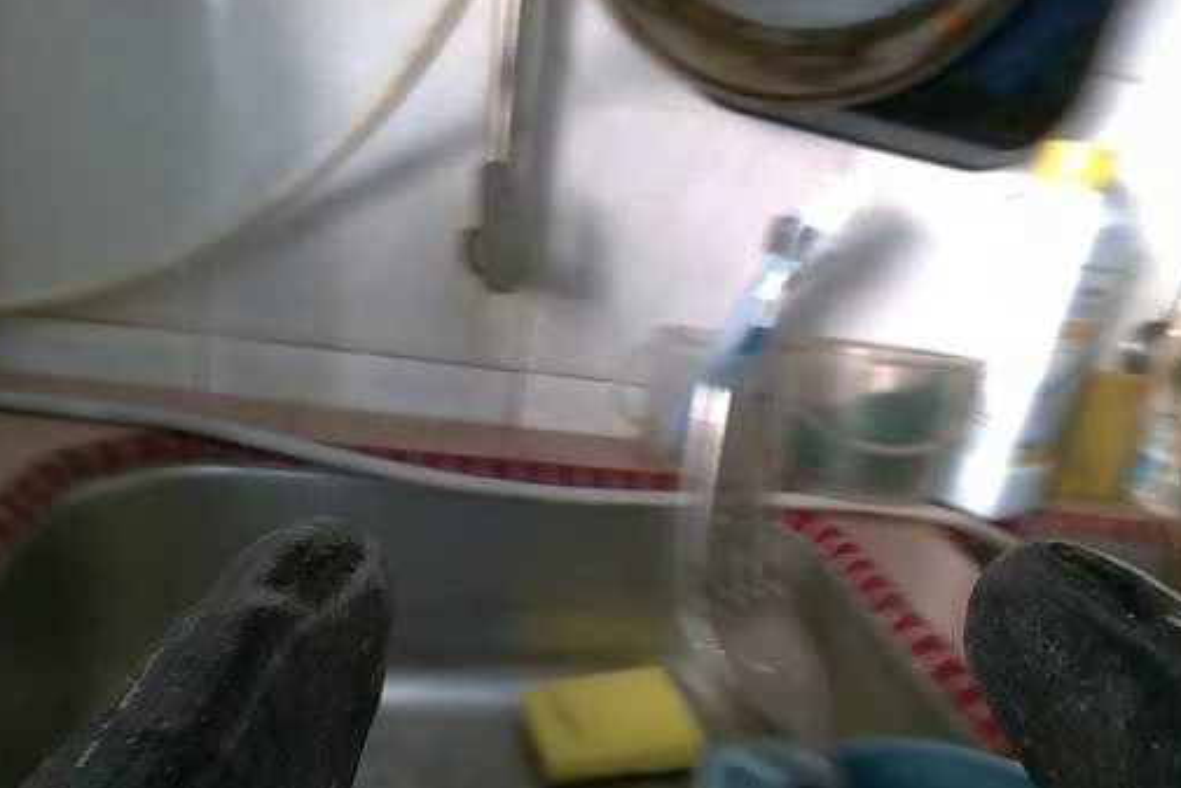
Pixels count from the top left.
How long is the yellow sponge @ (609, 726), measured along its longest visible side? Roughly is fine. 96 mm
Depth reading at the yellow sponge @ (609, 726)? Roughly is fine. 541 mm
